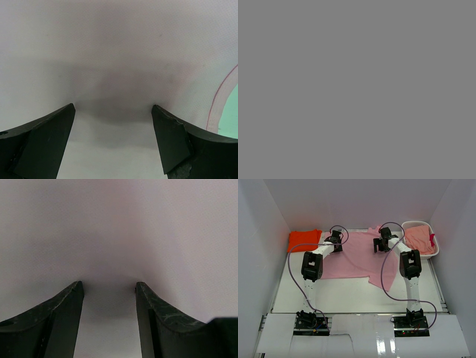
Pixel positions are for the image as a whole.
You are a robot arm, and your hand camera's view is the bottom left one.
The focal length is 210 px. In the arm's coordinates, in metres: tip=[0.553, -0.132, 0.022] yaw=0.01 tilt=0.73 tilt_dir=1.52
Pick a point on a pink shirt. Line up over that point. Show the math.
Pink shirt: at (172, 214)
Spot straight below the gripper: (108, 285)
Offset right in the picture ≈ 0.045 m
Offset up in the picture ≈ 0.051 m
Picture right, in the arm's axes = (cos(yaw), sin(yaw)) = (cos(0.01), sin(0.01)) = (1.000, 0.010)
Picture up, in the arm's axes = (-sin(yaw), cos(yaw)) = (-0.010, 1.000)
Move = offset right * picture right + offset up * picture up = 0.045 * (1.000, 0.010) + 0.051 * (-0.010, 1.000) = (0.044, 0.051) m
New position = tip + move = (0.553, -0.132) + (0.044, 0.051) = (0.597, -0.081) m
Distance to move = sqrt(0.044^2 + 0.051^2) = 0.067 m
Lined up to begin with (within 0.02 m)? 0.067 >= 0.02, so no
